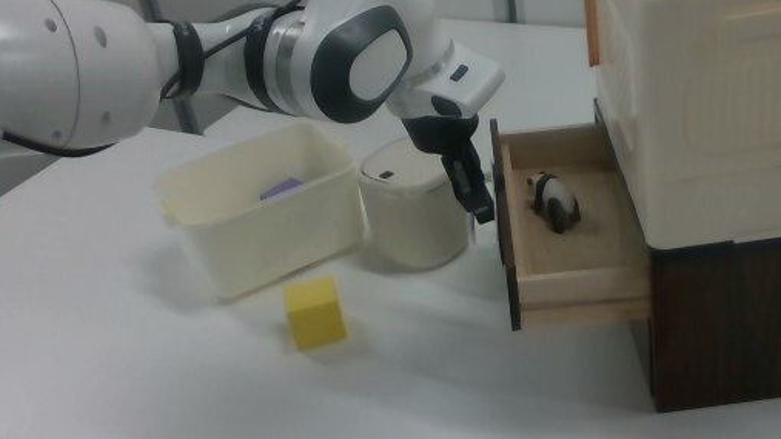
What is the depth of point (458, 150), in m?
0.95
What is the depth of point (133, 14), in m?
0.65
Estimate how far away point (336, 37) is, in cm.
78.7
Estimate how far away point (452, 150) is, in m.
0.95
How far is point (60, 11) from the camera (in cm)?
61.4
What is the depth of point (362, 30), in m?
0.80
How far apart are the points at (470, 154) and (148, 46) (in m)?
0.40
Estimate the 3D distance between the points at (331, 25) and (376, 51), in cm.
4.3
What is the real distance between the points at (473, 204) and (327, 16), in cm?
28.6
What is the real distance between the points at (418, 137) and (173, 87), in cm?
25.1
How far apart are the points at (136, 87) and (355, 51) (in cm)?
20.5
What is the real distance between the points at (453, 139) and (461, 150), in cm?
2.2
